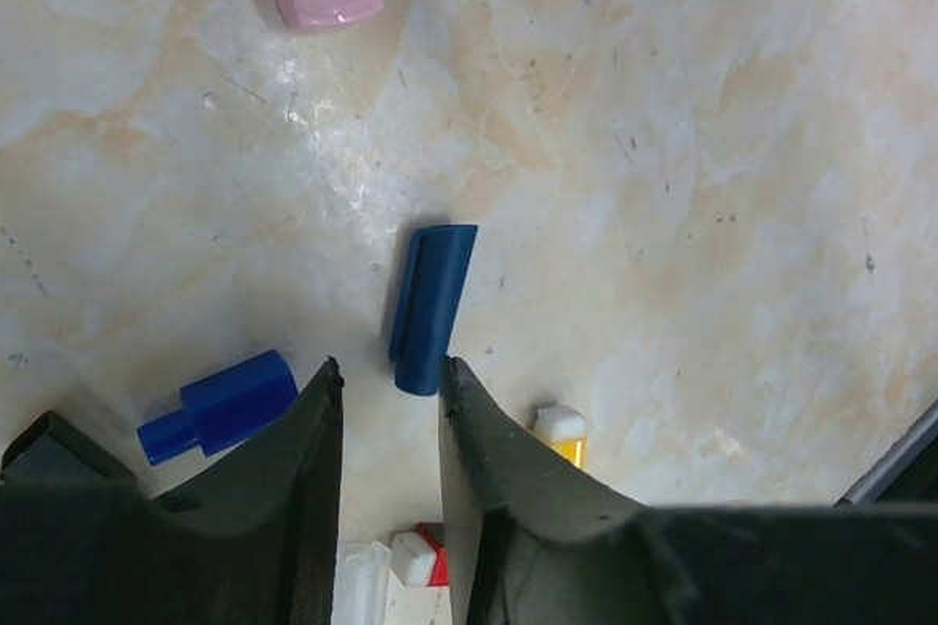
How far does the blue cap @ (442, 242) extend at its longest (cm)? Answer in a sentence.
The maximum extent of the blue cap @ (442, 242) is roughly 4.0 centimeters.
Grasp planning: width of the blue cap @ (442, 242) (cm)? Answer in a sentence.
To fit around the blue cap @ (442, 242), the fingers should spread 1.4 centimeters.
